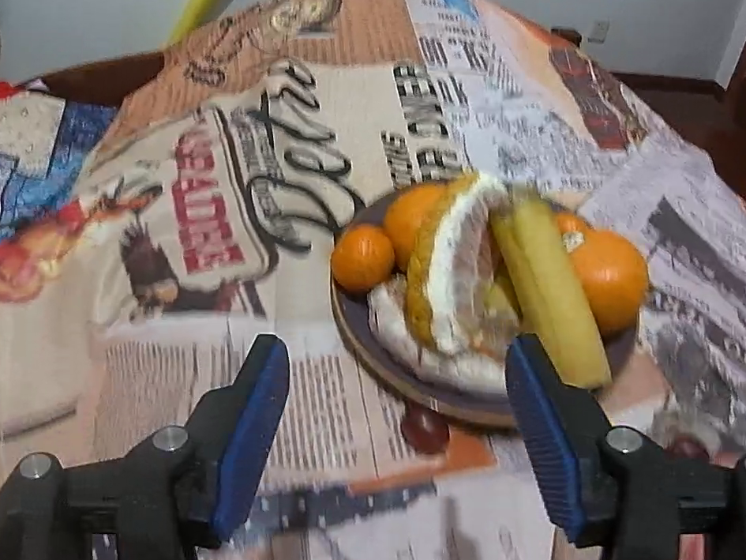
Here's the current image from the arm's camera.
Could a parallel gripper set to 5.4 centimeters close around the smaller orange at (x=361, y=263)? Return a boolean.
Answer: true
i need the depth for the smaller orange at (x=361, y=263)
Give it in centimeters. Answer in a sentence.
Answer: The smaller orange at (x=361, y=263) appears at a camera distance of 26.7 centimeters.
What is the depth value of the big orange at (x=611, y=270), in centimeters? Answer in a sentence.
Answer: The camera sees the big orange at (x=611, y=270) at a depth of 25.5 centimeters.
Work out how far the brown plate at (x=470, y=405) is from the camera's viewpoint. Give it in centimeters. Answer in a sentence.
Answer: The distance from the camera to the brown plate at (x=470, y=405) is 23.0 centimeters.
